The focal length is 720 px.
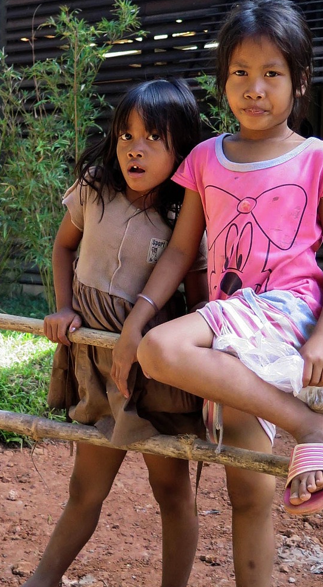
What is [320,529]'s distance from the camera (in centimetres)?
290

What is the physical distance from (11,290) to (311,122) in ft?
10.3

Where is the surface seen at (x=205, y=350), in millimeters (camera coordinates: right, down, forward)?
(96, 126, 1594)

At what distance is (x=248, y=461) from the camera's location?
163 centimetres

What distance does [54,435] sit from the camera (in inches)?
78.6

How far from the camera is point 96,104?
6.27 metres

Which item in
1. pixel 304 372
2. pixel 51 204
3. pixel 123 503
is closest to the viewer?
pixel 304 372

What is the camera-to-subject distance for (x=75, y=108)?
532 cm

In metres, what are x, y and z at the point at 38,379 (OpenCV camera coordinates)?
(-0.67, 0.47, 3.93)

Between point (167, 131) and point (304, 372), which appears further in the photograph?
point (167, 131)

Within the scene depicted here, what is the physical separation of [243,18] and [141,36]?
4.44 m

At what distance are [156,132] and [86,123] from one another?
11.9ft

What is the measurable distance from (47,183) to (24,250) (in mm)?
1353

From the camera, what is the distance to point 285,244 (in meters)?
1.76

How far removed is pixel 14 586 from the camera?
2.40m

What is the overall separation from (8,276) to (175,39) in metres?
2.55

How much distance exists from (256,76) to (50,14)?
210 inches

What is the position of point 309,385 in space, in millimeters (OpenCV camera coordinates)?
(325, 201, 1576)

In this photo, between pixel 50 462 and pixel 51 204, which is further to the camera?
pixel 51 204

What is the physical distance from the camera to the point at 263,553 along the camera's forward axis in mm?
1778

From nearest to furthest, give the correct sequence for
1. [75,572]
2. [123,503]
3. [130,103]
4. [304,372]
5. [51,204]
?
[304,372] < [130,103] < [75,572] < [123,503] < [51,204]

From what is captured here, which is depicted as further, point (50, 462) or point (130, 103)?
point (50, 462)

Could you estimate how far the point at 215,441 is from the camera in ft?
5.85
